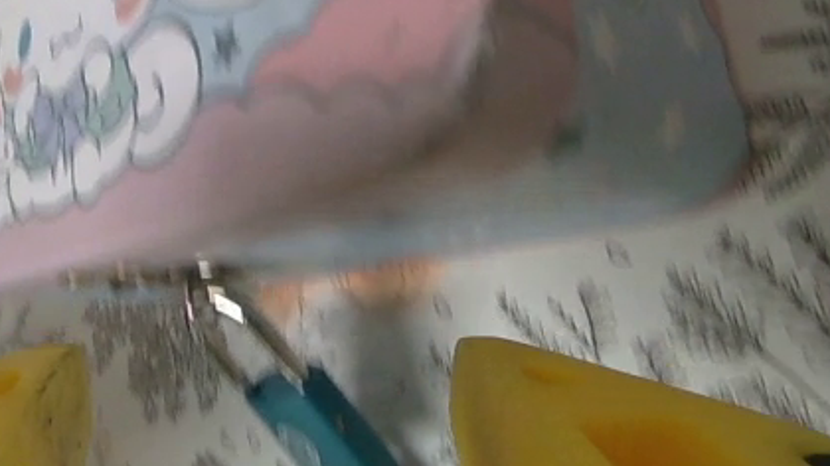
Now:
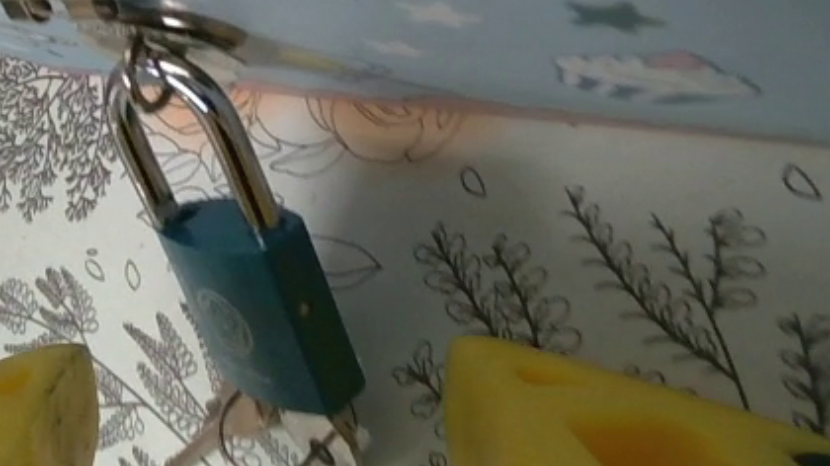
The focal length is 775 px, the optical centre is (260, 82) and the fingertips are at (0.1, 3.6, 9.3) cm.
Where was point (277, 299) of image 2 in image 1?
[324, 423]
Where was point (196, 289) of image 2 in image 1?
[275, 430]
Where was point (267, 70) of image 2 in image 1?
[284, 271]
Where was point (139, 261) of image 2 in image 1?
[254, 429]
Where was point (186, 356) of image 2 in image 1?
out of view
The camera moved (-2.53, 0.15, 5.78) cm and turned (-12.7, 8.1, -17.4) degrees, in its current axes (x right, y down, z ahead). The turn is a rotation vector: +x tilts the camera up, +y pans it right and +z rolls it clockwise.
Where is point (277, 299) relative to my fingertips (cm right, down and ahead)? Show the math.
Same point in image 1: (324, 423)
Lens distortion: small
Without the rotation = (324, 423) rotated by (12.7, -8.1, 17.4) degrees = (141, 224)
Disparity in x = 141 − 277 = -136 px
Pixels from centre = 141 − 260 = -119 px
Depth = (focal length × move right − pixels from centre × move ahead) ÷ disparity = (775 × (-2.53) − (-119) × 5.78) ÷ (-136) = (-1960.75 − (-687.82)) ÷ (-136) = -1272.93 ÷ (-136) = 9.4 cm
Right of the camera = (x − centre x) × depth ÷ focal length = (277 − 260) × 9.4 ÷ 775 = 0.2 cm
Down from the camera = (y − centre y) × depth ÷ focal length = (299 − 82) × 9.4 ÷ 775 = 2.6 cm
From the fingertips = (right, down, depth) − fingertips = (0.2, 2.6, 9.4) − (0.1, 3.6, 9.3) = (0.1, -1.0, 0.1) cm
Between the fingers? yes
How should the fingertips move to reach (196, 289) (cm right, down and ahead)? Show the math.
Same point in image 1: (275, 430)
Lens distortion: small
Without the rotation = (275, 430) rotated by (12.7, -8.1, 17.4) degrees = (94, 219)
Disparity in x = 94 − 196 = -102 px
Pixels from centre = 94 − 260 = -166 px
Depth = (focal length × move right − pixels from centre × move ahead) ÷ disparity = (775 × (-2.53) − (-166) × 5.78) ÷ (-102) = (-1960.75 − (-959.48)) ÷ (-102) = -1001.27 ÷ (-102) = 9.8 cm
Right of the camera = (x − centre x) × depth ÷ focal length = (196 − 260) × 9.8 ÷ 775 = -0.8 cm
Down from the camera = (y − centre y) × depth ÷ focal length = (289 − 82) × 9.8 ÷ 775 = 2.6 cm
From the fingertips = (right, down, depth) − fingertips = (-0.8, 2.6, 9.8) − (0.1, 3.6, 9.3) = (-0.9, -1.0, 0.5) cm
Between the fingers? maybe
